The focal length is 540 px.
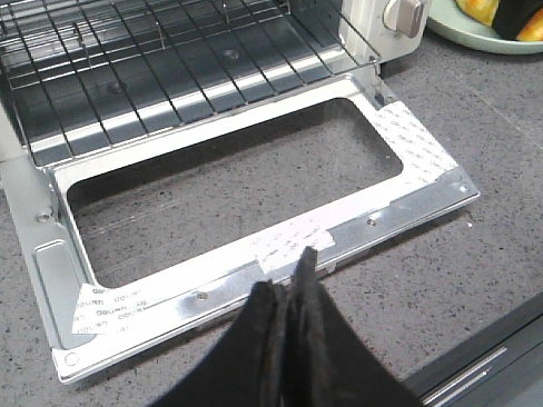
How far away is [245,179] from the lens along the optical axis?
1.382 ft

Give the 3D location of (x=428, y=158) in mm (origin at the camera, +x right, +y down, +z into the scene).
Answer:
(112, -32, 385)

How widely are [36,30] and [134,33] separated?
8.1cm

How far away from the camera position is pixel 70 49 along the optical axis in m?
0.47

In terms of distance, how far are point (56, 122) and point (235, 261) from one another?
17.2cm

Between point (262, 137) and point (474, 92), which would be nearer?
point (262, 137)

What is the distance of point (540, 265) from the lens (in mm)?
376

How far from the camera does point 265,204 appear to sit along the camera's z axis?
0.41 metres

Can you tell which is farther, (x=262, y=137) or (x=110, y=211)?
(x=262, y=137)

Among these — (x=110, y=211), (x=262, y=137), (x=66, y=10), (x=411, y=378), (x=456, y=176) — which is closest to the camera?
(x=411, y=378)

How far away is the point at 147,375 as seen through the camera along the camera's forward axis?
0.33 m

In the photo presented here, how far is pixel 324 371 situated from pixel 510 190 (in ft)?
1.25

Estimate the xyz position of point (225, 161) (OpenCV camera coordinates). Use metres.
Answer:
(-0.036, -0.033, 0.432)

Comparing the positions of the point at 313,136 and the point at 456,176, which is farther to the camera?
the point at 313,136

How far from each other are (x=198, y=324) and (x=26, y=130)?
185 millimetres

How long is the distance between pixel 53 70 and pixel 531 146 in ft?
1.30

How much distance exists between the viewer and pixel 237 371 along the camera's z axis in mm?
81

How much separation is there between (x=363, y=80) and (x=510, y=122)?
0.14 metres

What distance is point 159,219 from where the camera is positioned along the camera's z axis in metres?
0.40

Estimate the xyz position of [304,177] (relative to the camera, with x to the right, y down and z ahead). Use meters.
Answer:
(0.026, -0.020, 0.423)

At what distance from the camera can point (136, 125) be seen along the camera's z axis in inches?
15.64

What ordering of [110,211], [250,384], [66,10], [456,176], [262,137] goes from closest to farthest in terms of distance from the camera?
[250,384]
[456,176]
[110,211]
[262,137]
[66,10]

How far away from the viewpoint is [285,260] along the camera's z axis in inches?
13.26
